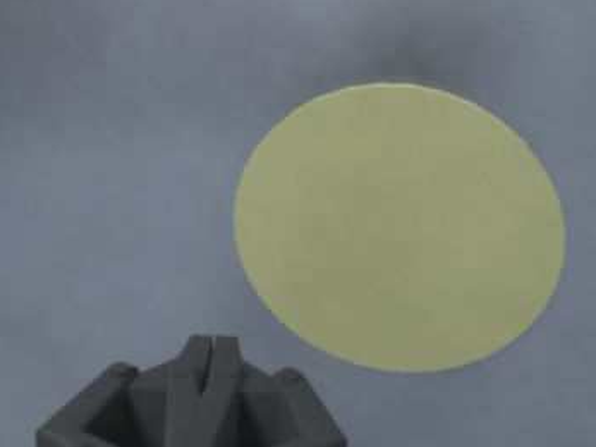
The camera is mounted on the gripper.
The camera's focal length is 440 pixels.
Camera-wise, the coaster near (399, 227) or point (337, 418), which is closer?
The coaster near (399, 227).

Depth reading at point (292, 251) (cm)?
About 14.8 cm.

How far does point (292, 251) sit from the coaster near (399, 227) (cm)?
About 3.6 cm.

